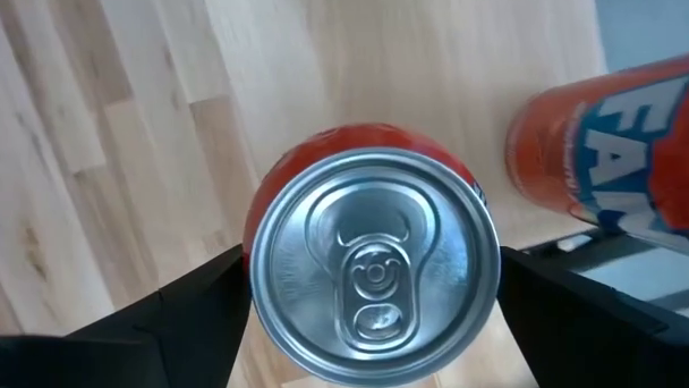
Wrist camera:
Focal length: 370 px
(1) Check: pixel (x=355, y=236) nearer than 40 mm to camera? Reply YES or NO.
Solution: NO
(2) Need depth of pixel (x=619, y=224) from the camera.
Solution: 124 mm
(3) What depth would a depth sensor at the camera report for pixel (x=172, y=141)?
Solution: 337 mm
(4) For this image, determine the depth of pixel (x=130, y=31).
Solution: 324 mm
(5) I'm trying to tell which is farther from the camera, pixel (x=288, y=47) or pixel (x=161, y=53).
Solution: pixel (x=161, y=53)
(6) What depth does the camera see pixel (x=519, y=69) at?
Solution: 193 mm
